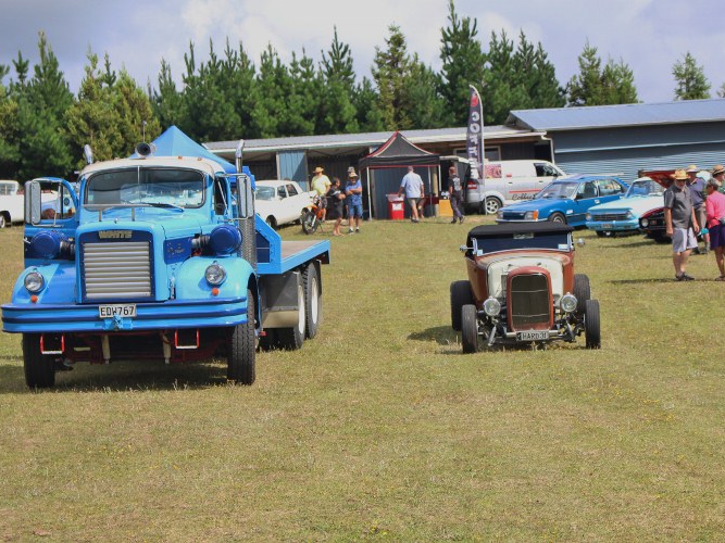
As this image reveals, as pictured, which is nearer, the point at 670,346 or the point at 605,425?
the point at 605,425

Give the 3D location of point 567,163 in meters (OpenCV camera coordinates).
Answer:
(8.20, -4.32, 47.26)

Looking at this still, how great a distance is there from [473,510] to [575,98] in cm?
6819

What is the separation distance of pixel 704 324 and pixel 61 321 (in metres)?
7.94

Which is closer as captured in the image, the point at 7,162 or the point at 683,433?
the point at 683,433

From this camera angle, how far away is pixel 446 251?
27.7 metres

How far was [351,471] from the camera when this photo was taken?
766 cm

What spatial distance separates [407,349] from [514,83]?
180ft

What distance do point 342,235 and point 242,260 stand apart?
848 inches

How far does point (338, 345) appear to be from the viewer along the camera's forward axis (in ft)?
46.4

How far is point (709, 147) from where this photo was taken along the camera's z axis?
4801cm

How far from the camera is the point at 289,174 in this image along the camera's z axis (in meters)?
44.8

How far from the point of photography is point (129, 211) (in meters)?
12.3

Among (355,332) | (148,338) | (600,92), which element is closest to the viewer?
(148,338)

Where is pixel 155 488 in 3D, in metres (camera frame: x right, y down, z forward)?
(-1.29, 1.35, 7.43)

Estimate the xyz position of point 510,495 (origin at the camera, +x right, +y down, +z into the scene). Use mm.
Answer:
(860, 1306, 6894)

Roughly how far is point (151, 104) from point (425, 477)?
55152 mm

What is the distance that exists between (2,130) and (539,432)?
152ft

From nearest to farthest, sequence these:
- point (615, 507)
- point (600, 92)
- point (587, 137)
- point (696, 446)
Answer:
point (615, 507) < point (696, 446) < point (587, 137) < point (600, 92)

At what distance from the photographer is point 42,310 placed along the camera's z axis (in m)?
10.9

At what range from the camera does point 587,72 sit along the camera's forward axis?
71864 mm

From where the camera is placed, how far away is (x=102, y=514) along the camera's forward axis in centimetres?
684

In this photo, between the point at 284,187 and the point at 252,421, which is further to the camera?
the point at 284,187
